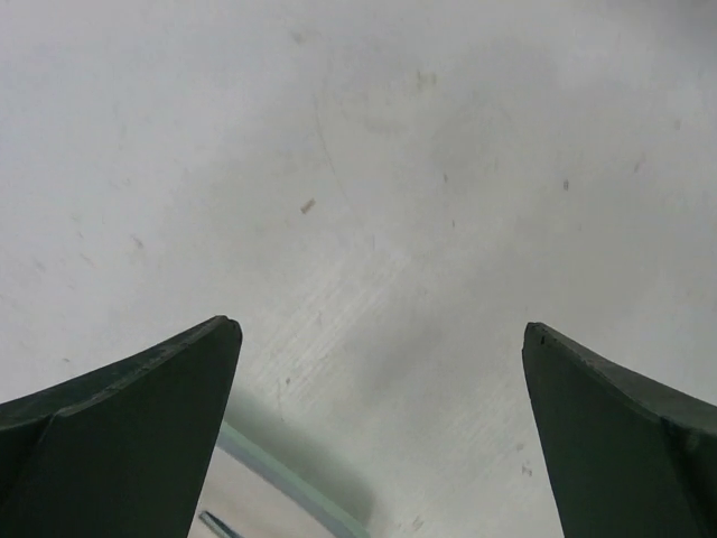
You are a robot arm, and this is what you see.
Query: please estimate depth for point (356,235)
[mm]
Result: Close to 349 mm.
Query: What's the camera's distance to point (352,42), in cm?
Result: That's 36.3 cm.
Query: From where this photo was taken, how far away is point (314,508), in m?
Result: It's roughly 0.330 m from the lens.
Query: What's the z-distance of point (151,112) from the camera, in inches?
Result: Point (151,112) sits about 14.6 in away.
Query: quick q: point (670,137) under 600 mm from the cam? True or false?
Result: True
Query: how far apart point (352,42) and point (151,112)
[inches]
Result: It comes to 6.2 in.
